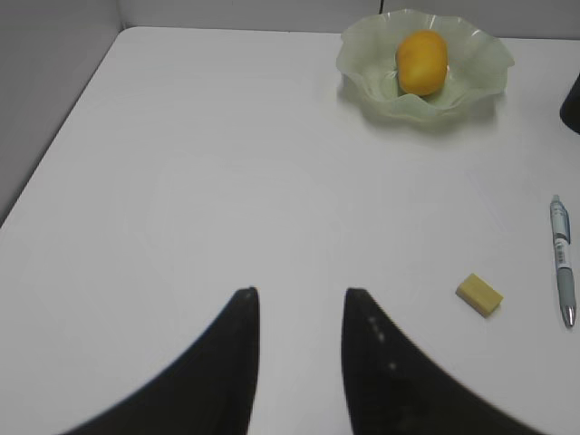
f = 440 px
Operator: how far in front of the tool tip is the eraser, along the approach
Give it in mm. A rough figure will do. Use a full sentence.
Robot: Along where the gripper points, the separation between its tips and the eraser is 233 millimetres.
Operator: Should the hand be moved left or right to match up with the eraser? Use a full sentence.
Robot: With respect to the fingers, the eraser is located on the right.
